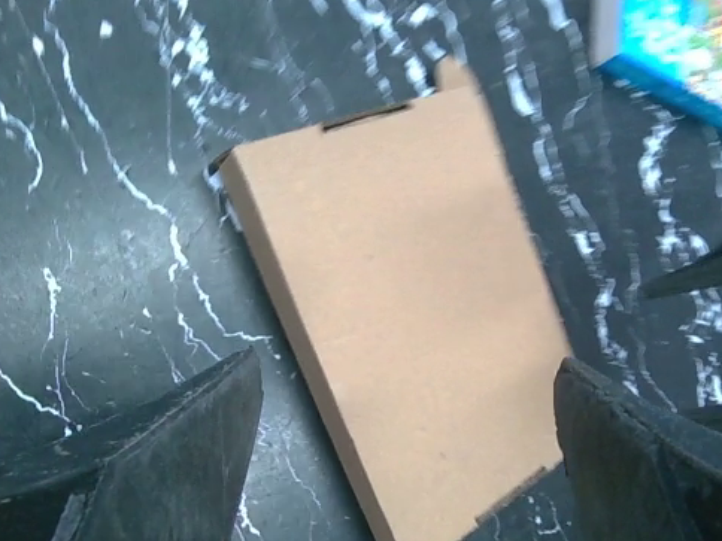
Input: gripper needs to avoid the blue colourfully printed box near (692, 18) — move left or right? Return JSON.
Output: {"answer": "left"}
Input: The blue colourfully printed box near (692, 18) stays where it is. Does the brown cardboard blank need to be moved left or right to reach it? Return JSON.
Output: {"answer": "right"}
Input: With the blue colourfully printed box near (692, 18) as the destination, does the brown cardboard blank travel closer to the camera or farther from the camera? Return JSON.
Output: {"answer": "farther"}
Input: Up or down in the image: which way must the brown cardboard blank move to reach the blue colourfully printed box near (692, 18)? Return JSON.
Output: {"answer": "up"}
